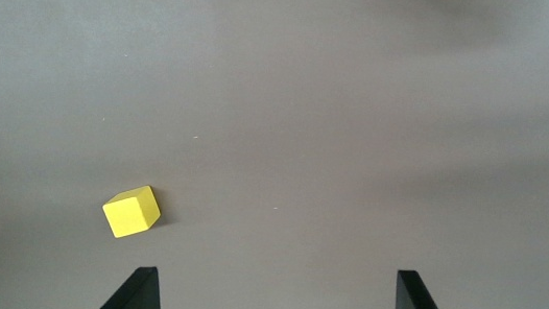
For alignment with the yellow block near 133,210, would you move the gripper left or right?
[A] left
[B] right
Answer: [A] left
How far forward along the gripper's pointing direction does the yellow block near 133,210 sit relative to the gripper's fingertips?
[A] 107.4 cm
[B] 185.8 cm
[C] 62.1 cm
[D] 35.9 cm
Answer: [D] 35.9 cm
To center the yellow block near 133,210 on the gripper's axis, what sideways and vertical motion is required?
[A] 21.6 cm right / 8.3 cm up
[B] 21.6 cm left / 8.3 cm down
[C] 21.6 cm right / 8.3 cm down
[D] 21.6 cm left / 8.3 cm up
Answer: [B] 21.6 cm left / 8.3 cm down
